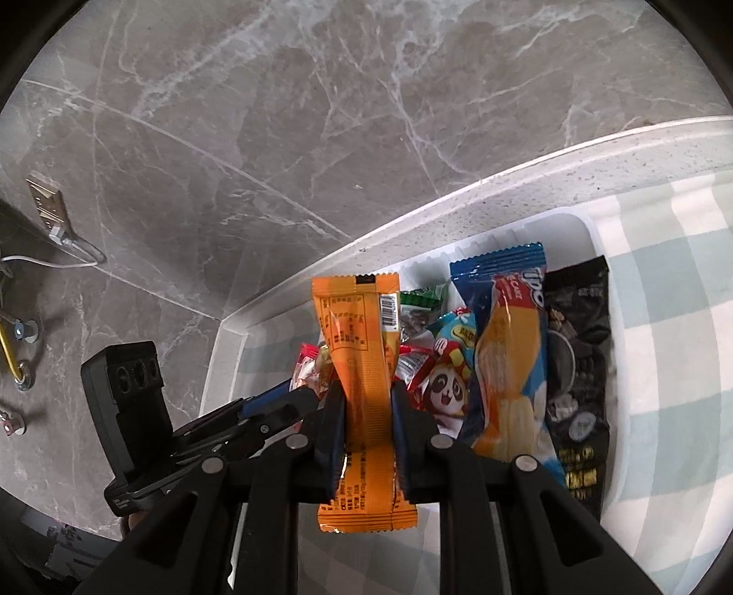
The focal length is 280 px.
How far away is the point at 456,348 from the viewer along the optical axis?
15.4cm

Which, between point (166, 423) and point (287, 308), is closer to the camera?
point (166, 423)

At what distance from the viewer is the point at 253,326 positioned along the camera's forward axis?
519 mm

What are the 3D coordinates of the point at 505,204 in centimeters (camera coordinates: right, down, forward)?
(9.9, -8.0, 17.3)

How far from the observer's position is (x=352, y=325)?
4.37 inches

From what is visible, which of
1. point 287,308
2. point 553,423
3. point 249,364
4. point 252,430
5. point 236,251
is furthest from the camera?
point 249,364

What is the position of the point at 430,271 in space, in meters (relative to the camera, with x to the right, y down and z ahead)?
(0.055, -0.038, 0.238)

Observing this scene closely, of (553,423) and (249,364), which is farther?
(249,364)

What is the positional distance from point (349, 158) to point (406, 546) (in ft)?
0.983

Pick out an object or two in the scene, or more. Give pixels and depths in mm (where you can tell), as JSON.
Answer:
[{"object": "white cable", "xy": [59, 266]}, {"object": "white tray", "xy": [592, 229], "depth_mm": 128}, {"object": "orange packet", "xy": [361, 394], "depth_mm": 104}]

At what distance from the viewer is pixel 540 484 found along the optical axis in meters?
0.053

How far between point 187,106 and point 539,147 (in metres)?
0.243

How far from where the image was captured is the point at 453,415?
0.154 m

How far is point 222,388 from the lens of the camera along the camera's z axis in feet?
1.773

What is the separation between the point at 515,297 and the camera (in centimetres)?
12.1

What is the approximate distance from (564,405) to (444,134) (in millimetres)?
169

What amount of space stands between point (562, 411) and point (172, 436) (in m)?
0.246

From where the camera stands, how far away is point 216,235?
0.275 m
